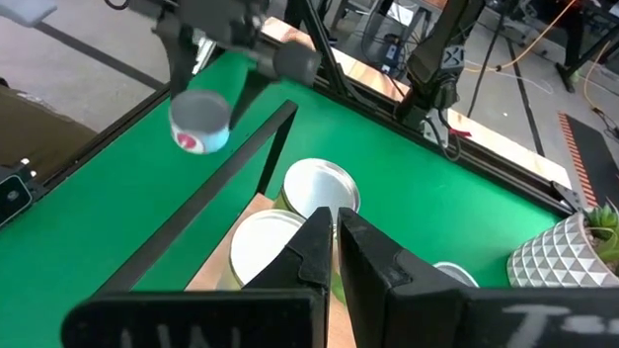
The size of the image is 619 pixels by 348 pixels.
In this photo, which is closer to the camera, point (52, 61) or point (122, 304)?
point (122, 304)

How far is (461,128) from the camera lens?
677 millimetres

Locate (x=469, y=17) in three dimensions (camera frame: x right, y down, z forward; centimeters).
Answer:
(22.0, -21.5, 43.4)

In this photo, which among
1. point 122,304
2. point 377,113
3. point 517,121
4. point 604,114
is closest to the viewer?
point 122,304

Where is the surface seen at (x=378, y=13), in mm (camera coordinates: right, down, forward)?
(584, -1355, 2678)

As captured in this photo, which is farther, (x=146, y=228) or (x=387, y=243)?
(x=146, y=228)

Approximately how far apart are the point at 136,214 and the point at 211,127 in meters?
0.128

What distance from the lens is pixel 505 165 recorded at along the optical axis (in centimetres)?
62.7

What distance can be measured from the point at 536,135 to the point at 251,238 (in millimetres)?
3078

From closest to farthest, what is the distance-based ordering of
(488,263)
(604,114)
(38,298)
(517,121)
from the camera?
(38,298) → (488,263) → (517,121) → (604,114)

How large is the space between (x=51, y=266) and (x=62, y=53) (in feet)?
5.717

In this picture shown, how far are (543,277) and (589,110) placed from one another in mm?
4049

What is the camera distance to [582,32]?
3.484 metres

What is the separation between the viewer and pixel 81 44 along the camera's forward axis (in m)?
1.642

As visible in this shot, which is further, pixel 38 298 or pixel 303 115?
pixel 303 115

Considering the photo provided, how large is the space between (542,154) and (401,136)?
2479 mm

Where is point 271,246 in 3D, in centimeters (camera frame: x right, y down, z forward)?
(-2.6, 5.1, 22.7)

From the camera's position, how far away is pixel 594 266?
1.192ft

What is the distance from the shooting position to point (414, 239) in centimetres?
45.5

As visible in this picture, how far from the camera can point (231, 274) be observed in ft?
0.691

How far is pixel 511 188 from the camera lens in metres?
0.597

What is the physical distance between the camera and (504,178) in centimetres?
59.8

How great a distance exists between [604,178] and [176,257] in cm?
333.4
